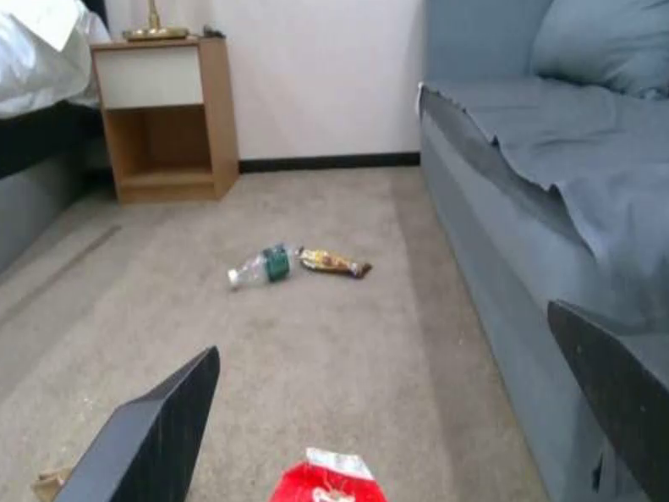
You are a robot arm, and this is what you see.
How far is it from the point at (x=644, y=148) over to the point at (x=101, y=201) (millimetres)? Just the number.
1730
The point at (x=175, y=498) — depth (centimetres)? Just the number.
9.7
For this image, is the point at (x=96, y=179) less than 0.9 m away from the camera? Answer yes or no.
no
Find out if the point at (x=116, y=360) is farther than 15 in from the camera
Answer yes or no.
yes
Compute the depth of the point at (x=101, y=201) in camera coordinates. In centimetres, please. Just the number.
165.6
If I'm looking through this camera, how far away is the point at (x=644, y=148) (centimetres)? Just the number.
54.9
